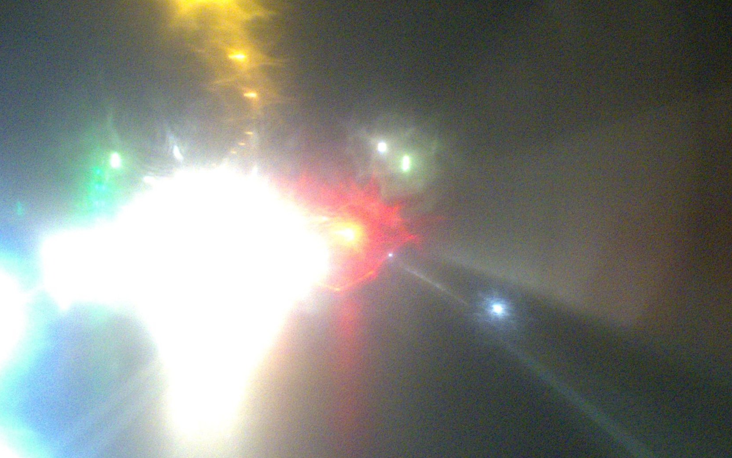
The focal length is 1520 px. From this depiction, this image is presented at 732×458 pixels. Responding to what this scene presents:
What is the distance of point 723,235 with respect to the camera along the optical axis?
45.7ft

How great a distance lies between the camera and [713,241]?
14.4m

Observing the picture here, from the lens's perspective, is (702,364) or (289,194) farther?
(289,194)

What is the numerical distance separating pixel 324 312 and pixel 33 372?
53.3 feet

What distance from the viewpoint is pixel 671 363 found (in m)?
14.4

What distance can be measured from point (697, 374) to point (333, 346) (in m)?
16.0

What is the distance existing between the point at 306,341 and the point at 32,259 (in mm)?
16267

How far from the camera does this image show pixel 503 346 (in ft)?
59.0

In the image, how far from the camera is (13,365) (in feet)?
41.8

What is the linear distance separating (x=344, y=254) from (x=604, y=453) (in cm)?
1834

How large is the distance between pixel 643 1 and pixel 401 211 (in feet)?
40.8

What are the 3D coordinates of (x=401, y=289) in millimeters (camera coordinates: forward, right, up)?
(28857, 675, -1132)

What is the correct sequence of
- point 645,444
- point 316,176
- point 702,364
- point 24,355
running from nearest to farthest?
1. point 645,444
2. point 24,355
3. point 702,364
4. point 316,176

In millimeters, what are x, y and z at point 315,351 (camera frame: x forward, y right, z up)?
(28886, -972, -2305)

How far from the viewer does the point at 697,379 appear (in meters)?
12.8

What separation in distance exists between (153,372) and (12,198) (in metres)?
2.24

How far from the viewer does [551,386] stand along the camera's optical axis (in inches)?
540

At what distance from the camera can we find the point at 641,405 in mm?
11222

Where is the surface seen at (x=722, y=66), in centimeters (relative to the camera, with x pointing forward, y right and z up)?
(1418, 335, 151)

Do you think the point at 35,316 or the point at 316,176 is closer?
the point at 35,316

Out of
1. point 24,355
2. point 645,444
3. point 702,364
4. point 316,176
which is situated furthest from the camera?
point 316,176

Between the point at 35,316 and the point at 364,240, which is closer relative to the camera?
the point at 35,316

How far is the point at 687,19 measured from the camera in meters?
15.6
